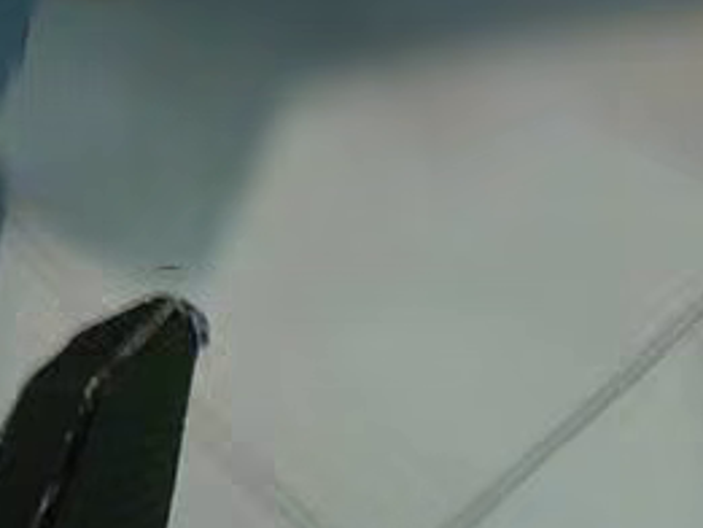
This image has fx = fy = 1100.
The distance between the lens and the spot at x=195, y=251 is 71.7 centimetres.
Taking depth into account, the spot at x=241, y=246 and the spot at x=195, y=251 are 3.2 centimetres apart.
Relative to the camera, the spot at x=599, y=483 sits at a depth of 66.4 centimetres.
